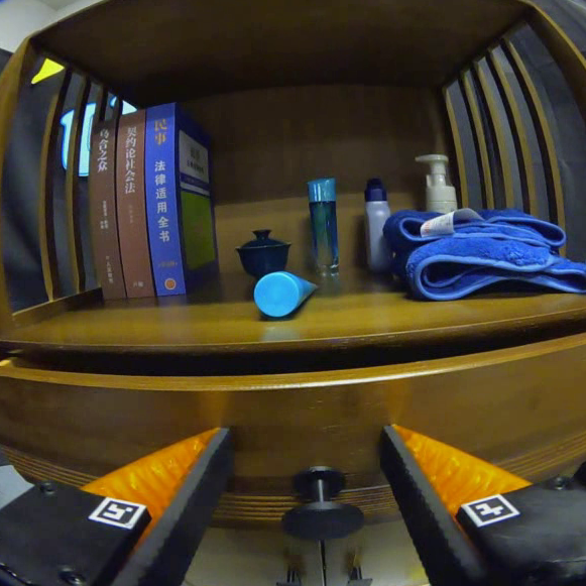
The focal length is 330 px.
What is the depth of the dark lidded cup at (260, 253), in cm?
40.8
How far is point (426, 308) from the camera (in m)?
0.217
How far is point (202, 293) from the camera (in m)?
0.348
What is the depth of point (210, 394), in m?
0.128
